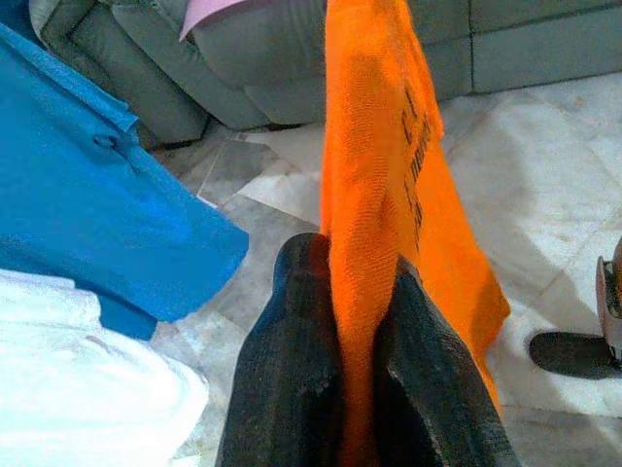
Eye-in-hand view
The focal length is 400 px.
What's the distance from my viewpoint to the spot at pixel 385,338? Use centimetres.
about 6.1 cm

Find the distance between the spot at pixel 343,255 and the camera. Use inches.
about 2.5 in

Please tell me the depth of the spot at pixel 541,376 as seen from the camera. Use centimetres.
about 62.7 cm

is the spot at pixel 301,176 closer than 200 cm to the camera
yes

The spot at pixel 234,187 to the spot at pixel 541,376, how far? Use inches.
about 33.7 in

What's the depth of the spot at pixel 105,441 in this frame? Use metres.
about 0.682 m

